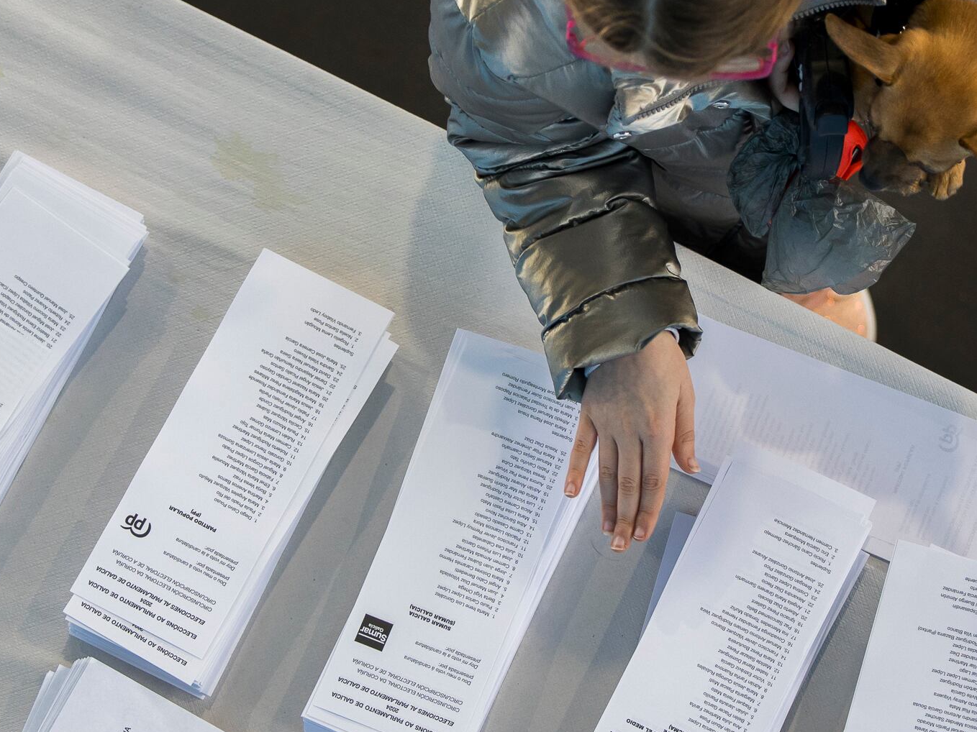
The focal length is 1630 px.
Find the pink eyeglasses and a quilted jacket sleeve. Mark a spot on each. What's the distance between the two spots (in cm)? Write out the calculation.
Pink eyeglasses: at (639, 70), depth ~ 88.7 cm
Quilted jacket sleeve: at (559, 206), depth ~ 114.2 cm
Offset across the image ~ 6.8 cm
Depth offset = 114.2 - 88.7 = 25.5 cm
Distance = sqrt(offset across the image**2 + depth offset**2) = sqrt(6.8**2 + 25.5**2) = 26.4 cm
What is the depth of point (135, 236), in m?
1.293
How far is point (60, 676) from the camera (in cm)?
122.5
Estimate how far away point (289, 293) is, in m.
1.273
